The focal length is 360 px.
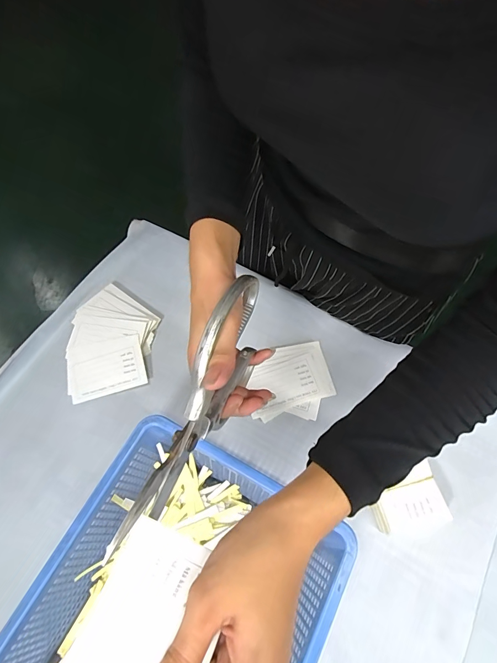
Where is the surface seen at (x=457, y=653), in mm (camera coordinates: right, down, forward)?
(211, 326, 366)

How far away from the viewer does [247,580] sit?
0.181 meters

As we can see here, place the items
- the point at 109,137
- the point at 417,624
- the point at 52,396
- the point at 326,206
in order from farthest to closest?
the point at 109,137, the point at 52,396, the point at 417,624, the point at 326,206

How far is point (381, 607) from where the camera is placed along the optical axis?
38.7 centimetres

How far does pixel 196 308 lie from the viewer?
0.898ft

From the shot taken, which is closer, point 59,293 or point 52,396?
point 52,396

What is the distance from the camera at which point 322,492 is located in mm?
208

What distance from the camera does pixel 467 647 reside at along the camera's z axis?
0.368m

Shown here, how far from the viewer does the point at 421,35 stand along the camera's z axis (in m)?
0.146

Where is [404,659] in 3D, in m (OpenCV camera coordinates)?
(0.158, 0.333, 0.366)

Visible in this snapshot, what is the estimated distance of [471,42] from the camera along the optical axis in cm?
13.7

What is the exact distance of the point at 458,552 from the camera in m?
0.401

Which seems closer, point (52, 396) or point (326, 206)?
point (326, 206)

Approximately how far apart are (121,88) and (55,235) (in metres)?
0.782

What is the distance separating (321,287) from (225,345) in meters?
0.224

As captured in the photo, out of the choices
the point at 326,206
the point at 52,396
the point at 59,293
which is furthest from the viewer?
the point at 59,293

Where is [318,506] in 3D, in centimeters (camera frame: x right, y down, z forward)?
(4.0, 9.9, 20.4)

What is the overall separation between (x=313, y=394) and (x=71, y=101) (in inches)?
71.92

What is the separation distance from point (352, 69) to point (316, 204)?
17.5 cm

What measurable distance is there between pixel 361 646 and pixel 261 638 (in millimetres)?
295

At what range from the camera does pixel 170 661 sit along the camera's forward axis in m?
0.174

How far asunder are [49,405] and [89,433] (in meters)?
0.071

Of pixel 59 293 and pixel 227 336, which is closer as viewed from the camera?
pixel 227 336
